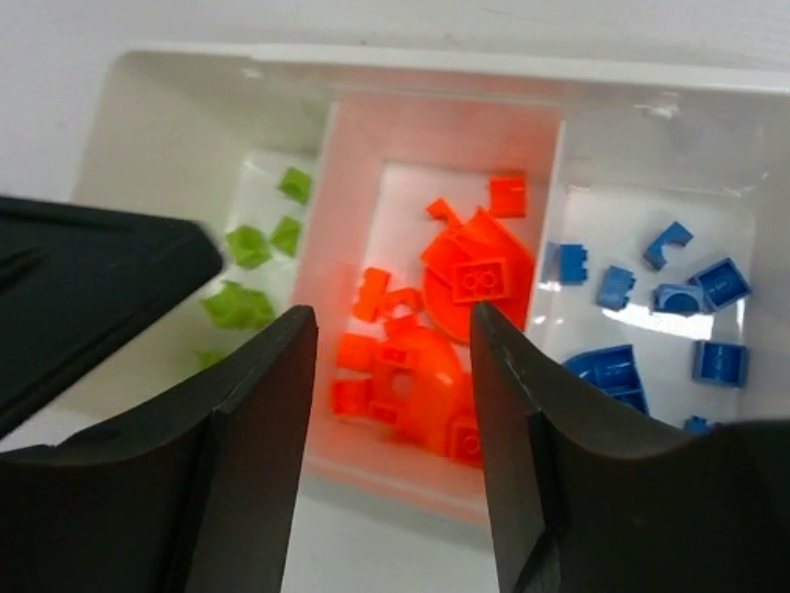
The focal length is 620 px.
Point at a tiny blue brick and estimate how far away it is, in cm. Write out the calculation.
Pixel: (572, 255)
Edge pixels: (572, 244), (572, 283)
Size in pixels = 283 − 244 = 39 px
Real size ≈ 1.6 cm
Distance = focal length × real size ÷ size in pixels = 620 × 1.6 ÷ 39 = 25.4 cm
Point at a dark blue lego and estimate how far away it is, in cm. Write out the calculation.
Pixel: (725, 286)
Edge pixels: (710, 265), (730, 303)
Size in pixels = √((730 − 710)² + (303 − 265)²) = 43 px
Real size ≈ 1.6 cm
Distance = focal length × real size ÷ size in pixels = 620 × 1.6 ÷ 43 = 23.1 cm
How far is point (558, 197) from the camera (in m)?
0.22
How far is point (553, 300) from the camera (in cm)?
25.7
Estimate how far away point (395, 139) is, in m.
0.26
